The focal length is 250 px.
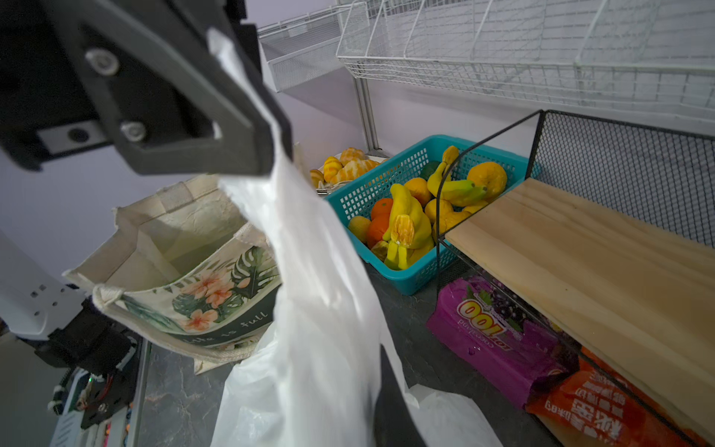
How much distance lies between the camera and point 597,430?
0.228m

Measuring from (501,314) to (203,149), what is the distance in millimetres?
344

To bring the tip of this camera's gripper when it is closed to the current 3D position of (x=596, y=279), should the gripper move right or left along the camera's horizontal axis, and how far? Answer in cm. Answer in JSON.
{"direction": "right", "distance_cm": 20.5}

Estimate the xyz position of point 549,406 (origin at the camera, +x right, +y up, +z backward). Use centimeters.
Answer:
(19.2, -18.3, -25.6)

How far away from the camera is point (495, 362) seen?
0.881 ft

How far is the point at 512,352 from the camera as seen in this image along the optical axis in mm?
269

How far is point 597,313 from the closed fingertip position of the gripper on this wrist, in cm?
21.6

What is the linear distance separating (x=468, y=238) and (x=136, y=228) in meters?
0.435

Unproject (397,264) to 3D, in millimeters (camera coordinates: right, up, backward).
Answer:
(55, -71, -389)

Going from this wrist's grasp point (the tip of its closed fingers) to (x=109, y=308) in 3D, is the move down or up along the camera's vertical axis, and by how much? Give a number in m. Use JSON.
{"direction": "down", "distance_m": 0.033}

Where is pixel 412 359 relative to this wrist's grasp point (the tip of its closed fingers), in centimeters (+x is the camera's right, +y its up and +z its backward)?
(7.4, -14.4, -26.7)

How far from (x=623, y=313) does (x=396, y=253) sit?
0.244 metres

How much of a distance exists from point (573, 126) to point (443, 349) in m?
0.308

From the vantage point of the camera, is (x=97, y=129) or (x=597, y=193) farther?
(x=597, y=193)

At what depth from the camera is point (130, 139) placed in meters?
0.089

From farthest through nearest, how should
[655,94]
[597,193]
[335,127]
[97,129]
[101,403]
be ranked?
[335,127]
[101,403]
[597,193]
[655,94]
[97,129]

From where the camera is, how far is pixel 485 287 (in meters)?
0.333

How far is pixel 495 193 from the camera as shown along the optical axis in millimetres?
467

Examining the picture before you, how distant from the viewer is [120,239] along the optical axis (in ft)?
1.003

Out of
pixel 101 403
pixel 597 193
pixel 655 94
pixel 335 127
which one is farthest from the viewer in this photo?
pixel 335 127

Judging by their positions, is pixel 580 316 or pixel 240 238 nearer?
pixel 580 316

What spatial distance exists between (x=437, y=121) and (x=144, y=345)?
77.1cm

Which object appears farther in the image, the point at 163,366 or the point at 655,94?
the point at 163,366

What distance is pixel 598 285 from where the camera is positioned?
213mm

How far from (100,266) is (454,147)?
2.014 feet

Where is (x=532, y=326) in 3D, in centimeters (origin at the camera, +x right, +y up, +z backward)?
(19.9, -12.2, -29.1)

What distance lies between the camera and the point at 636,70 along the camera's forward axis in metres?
0.181
